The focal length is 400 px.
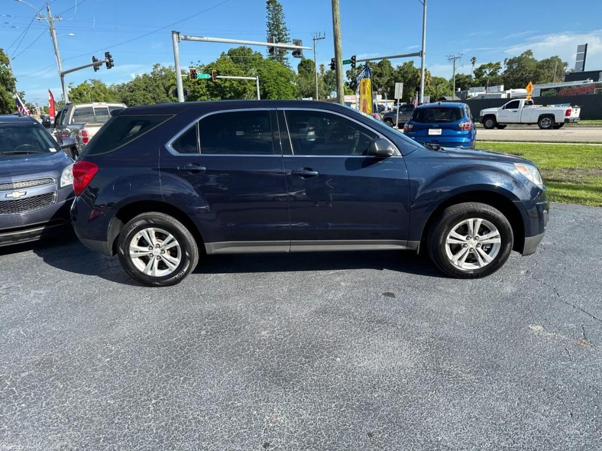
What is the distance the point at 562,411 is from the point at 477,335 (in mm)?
828

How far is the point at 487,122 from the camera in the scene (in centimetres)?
2766

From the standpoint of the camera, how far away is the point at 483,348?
2918mm

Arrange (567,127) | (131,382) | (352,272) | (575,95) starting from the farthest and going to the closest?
(575,95) → (567,127) → (352,272) → (131,382)

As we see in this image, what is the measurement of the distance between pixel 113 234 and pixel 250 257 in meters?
1.56

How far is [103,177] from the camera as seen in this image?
395 cm

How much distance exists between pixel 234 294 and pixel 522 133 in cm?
2237

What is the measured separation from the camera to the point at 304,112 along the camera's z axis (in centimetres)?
392

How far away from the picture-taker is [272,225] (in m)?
3.94

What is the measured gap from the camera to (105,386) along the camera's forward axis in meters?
2.63

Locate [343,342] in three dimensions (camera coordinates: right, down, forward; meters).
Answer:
(0.32, 0.89, 3.05)

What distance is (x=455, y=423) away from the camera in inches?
88.3

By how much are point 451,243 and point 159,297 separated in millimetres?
2890

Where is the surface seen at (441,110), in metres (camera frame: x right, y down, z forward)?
(3.80, -3.10, 10.91)

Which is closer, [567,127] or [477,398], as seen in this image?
[477,398]

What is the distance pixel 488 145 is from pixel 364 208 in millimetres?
12617

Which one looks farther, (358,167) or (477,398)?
(358,167)

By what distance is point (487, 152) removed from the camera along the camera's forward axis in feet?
14.1

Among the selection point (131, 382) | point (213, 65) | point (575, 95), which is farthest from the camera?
point (213, 65)

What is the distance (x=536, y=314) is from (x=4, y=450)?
3.76 m

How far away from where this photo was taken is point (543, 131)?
22.2 meters

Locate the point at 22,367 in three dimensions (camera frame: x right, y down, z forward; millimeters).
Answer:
(-1978, 1008, 2865)

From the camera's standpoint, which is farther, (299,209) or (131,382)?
(299,209)
